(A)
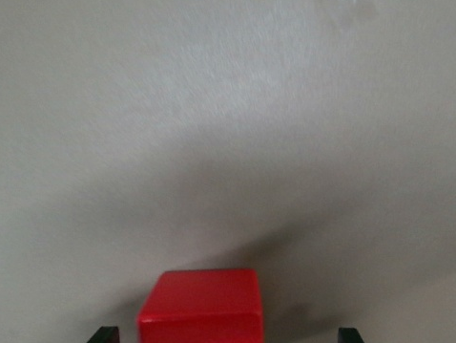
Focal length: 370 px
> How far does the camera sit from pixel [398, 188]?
The depth is 18.3 centimeters.
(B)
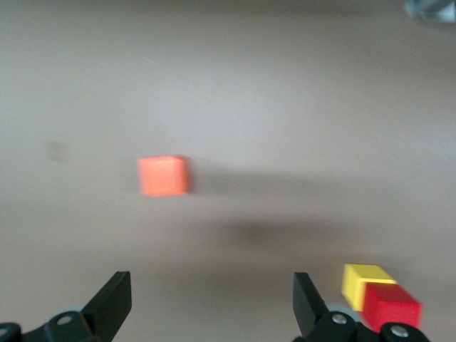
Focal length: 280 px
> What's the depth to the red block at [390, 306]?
31.6 centimeters.
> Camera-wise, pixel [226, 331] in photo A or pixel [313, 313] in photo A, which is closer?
Pixel [226, 331] in photo A is nearer.
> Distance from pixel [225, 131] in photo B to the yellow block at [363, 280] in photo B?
About 28.0 centimeters apart.
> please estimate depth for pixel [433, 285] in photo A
That's 18.6 centimeters.
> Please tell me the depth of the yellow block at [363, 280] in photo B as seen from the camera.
About 37.0 centimeters.
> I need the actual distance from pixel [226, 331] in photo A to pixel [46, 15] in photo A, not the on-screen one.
16.1 centimeters
